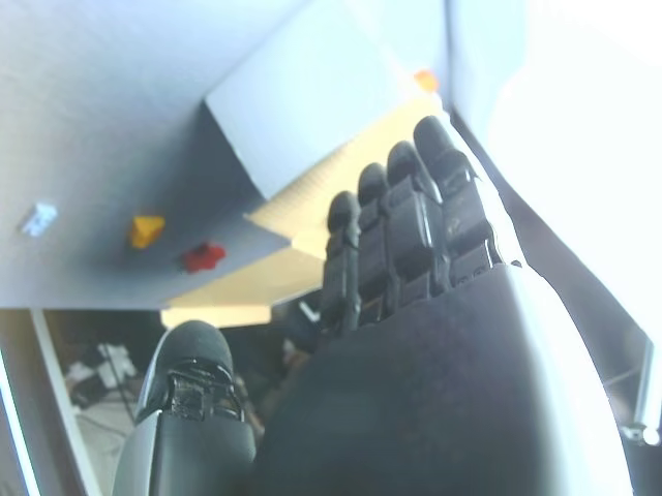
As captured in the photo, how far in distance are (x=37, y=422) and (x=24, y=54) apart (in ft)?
1.88

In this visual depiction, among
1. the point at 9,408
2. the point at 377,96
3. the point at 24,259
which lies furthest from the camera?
the point at 9,408

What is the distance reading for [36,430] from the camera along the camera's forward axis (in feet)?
1.68

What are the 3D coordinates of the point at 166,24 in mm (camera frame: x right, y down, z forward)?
(-134, -172, 240)

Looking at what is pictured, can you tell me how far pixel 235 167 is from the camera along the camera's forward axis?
399 millimetres

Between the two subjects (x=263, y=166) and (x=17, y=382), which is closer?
(x=263, y=166)

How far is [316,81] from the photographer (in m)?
0.27

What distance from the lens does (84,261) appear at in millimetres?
395

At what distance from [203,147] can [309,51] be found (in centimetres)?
15.0

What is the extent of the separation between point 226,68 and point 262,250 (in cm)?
34.8

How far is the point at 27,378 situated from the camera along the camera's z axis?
543mm

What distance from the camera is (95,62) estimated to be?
0.23 m

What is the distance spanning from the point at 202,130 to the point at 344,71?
15.9 cm

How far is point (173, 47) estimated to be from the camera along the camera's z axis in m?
0.26

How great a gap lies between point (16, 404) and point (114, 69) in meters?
0.56

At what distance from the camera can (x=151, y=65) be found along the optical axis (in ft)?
0.85

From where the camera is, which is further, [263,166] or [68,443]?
[68,443]

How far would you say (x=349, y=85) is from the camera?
0.26 m

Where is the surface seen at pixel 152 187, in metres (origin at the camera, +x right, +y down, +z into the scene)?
(-0.212, -0.080, 0.358)

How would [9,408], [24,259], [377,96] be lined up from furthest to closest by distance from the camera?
[9,408]
[24,259]
[377,96]

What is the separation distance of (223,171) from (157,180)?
0.07m

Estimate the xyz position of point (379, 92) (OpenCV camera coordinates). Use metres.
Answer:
(0.018, -0.125, 0.249)

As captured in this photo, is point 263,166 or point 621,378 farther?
point 621,378
